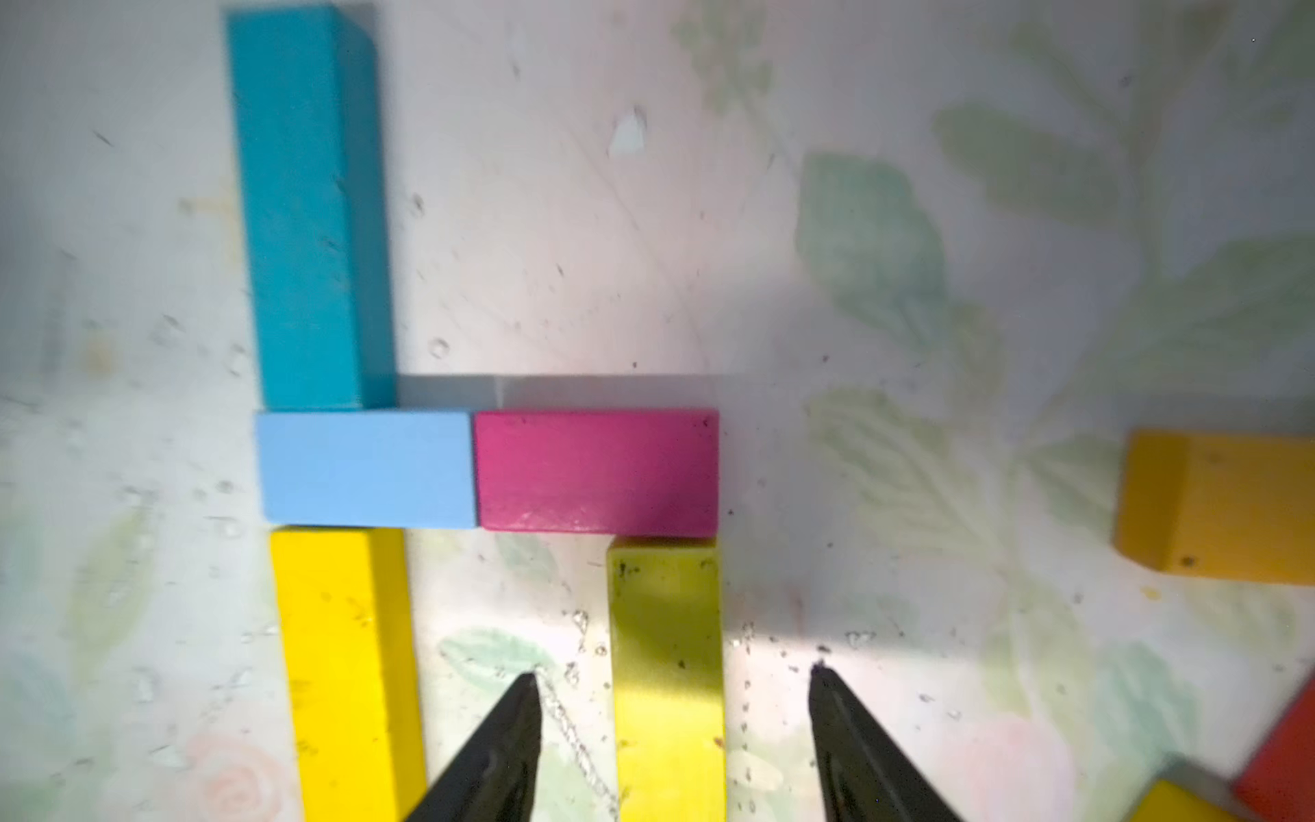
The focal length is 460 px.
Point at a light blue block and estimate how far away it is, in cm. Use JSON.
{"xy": [367, 469], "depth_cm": 11.7}
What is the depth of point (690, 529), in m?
0.111
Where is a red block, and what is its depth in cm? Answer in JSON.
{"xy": [586, 472], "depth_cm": 11.2}
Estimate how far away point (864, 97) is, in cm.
10.9
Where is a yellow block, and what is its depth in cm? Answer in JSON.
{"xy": [340, 569], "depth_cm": 12.2}
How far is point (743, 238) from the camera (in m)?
0.116
